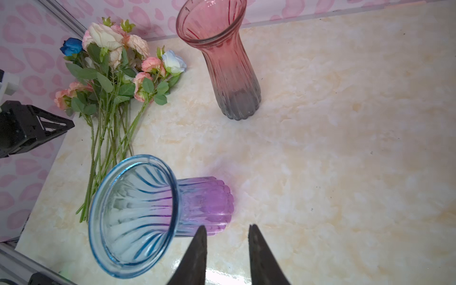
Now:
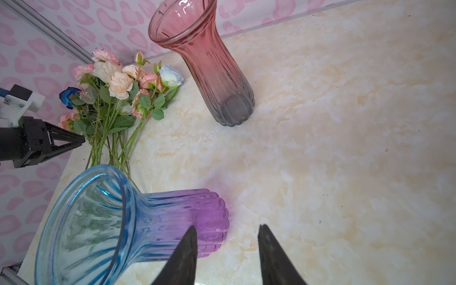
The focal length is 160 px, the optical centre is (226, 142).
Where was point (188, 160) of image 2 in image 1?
[194, 148]
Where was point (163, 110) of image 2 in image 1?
[166, 95]
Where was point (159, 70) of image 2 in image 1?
[162, 55]
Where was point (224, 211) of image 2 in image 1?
[229, 197]
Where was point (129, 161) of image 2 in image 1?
[132, 145]
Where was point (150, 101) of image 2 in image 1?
[153, 86]
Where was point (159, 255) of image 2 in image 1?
[183, 232]
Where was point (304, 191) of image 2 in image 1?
[300, 183]
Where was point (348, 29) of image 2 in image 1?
[351, 39]
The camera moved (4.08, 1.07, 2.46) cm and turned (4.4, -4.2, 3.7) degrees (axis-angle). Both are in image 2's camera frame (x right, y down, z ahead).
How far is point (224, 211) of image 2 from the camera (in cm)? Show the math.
Same point in image 1: (229, 197)
Lens distortion: small
Without the rotation = (229, 197) rotated by (-4.4, 4.2, -3.7) degrees = (245, 211)
Parallax in x = 245 - 224 = 21 px
Pixels from centre = 245 - 226 = 19 px
Depth = (focal length × move right - pixels from centre × move ahead) / parallax = (160 × 4.08 - 19 × 2.46) / 21 = (652.8 - 46.74) / 21 = 606.06 / 21 = 28.9 cm
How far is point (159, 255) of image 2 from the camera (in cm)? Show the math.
Same point in image 1: (183, 232)
Lens distortion: small, but non-square pixels can throw off triangulation
Depth ≈ 17.4 cm
